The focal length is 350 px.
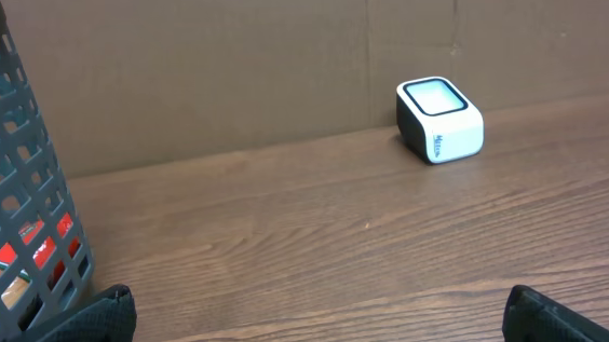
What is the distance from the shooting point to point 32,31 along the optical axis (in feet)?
1.684

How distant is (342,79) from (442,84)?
0.156 metres

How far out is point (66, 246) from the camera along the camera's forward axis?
0.287 meters

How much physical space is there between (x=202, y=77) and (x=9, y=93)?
13.07 inches

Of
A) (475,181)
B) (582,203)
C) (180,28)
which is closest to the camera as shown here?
(582,203)

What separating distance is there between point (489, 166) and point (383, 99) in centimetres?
21.4

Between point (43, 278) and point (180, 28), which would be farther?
point (180, 28)

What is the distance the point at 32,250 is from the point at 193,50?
14.97 inches

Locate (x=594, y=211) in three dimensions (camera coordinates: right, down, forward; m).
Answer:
(0.307, 0.043, 0.359)

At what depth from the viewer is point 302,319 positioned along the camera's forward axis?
0.961ft

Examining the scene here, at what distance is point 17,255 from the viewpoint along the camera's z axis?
0.231m

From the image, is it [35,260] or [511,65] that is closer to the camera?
[35,260]

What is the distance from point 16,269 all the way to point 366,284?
0.862 ft

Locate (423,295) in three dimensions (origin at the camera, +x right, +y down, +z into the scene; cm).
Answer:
(10.3, 10.7, 29.7)

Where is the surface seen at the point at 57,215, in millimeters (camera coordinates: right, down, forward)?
(-195, 35, 279)

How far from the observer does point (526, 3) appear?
0.551 metres

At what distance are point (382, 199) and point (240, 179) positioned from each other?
0.708ft

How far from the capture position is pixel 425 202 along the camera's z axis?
1.361ft

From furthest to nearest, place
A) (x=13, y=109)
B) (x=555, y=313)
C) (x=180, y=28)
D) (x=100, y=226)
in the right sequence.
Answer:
(x=180, y=28), (x=100, y=226), (x=13, y=109), (x=555, y=313)

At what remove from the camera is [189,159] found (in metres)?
0.615

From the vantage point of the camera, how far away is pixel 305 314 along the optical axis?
0.974 feet

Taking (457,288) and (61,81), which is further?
(61,81)

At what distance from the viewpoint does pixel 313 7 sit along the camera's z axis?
528mm
